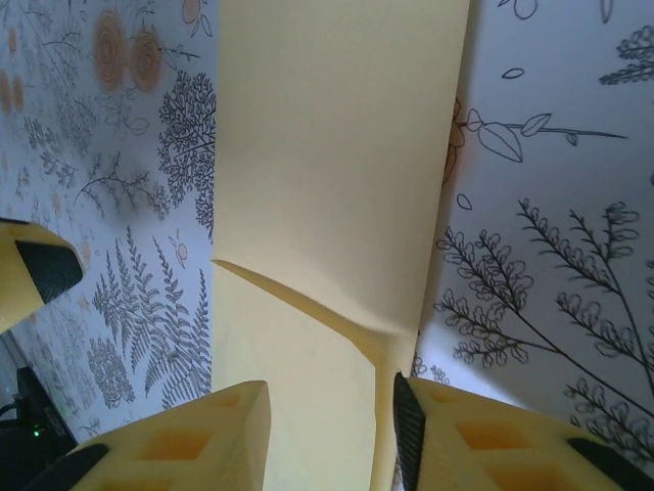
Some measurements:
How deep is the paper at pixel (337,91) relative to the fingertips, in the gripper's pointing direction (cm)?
Looks like 5.6 centimetres.
